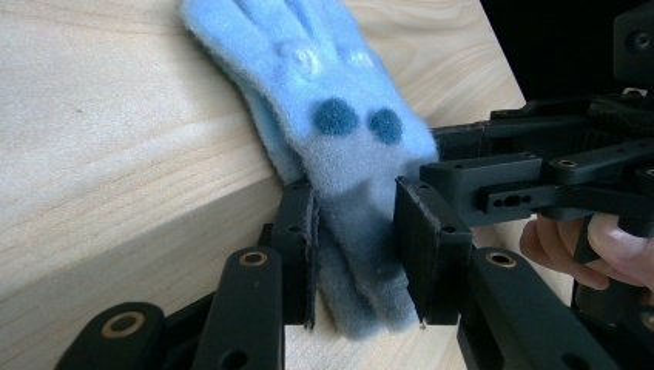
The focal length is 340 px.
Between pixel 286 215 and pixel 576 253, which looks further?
pixel 576 253

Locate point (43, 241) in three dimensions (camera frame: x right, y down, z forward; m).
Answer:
(-0.057, 0.011, 0.067)

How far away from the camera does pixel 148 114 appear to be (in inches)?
3.46

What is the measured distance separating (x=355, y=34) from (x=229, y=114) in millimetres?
67

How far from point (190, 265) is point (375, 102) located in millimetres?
81

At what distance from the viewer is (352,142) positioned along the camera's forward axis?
111 mm

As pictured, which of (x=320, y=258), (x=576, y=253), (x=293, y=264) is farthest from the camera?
(x=576, y=253)

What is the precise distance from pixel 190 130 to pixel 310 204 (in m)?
0.041

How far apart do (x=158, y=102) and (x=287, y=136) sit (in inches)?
1.46

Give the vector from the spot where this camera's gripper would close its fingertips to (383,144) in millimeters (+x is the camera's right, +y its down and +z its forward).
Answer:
(10, -22, 4)

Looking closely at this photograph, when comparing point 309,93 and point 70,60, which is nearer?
point 70,60

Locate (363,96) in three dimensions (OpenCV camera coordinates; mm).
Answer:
(13, -32, 119)

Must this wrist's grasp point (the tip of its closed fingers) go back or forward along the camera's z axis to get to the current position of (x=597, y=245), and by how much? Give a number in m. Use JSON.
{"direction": "forward", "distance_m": 0.021}

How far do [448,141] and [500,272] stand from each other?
95mm

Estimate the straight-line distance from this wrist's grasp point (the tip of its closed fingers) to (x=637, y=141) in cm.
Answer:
11.0

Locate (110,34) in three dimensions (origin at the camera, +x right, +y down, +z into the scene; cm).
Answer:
(-5.7, -3.9, 8.7)

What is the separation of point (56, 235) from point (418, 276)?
7.9 cm

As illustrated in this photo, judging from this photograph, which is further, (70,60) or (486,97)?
(486,97)

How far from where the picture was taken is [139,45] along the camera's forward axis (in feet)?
0.299

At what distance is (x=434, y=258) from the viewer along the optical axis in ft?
0.229

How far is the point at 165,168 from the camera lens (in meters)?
0.087

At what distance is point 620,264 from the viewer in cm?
13.5

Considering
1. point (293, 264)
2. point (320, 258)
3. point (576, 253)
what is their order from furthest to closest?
point (576, 253)
point (320, 258)
point (293, 264)

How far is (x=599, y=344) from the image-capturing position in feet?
0.161

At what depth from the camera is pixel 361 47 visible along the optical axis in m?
0.135

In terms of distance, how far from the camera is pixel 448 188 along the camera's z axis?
114mm

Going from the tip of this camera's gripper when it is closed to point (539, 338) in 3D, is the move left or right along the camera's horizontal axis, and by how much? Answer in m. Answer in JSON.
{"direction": "right", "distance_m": 0.020}
